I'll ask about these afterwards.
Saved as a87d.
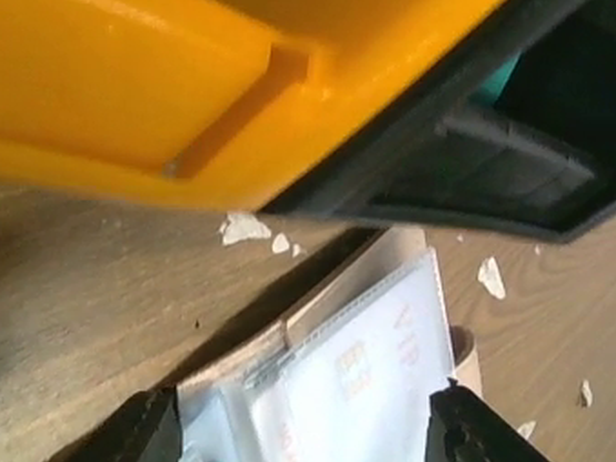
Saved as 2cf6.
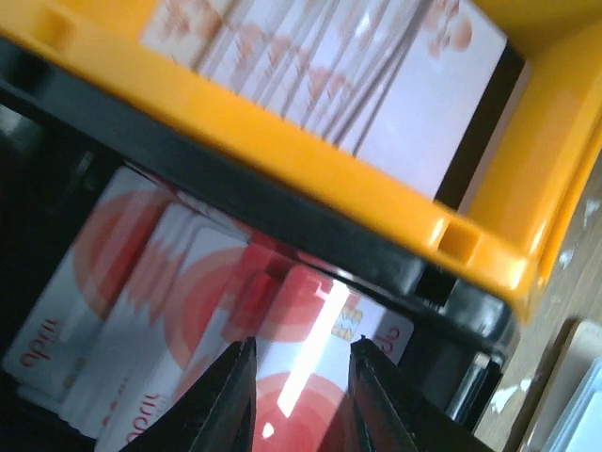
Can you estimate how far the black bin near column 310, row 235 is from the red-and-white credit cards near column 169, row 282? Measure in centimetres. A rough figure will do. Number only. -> 7
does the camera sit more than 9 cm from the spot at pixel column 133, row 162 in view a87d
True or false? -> false
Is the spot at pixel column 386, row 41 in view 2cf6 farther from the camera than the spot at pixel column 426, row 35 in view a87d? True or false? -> true
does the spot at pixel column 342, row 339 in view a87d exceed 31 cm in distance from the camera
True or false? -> false
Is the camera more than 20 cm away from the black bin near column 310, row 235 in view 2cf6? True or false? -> false
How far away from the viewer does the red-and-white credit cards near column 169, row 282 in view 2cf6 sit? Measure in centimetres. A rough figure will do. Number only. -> 12
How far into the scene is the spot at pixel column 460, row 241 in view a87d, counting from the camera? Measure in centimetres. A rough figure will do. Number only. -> 21
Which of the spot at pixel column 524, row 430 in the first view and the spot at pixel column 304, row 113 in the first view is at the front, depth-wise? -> spot at pixel column 304, row 113 in the first view
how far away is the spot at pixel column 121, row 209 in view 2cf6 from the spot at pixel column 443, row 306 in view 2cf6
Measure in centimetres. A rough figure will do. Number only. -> 10
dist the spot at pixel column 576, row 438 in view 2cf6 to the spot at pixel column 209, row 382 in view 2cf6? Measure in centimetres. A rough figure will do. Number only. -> 15
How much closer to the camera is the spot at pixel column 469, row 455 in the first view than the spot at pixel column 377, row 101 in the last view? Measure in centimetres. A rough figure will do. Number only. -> 5
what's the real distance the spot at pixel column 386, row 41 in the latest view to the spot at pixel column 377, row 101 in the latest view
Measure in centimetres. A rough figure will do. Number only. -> 2
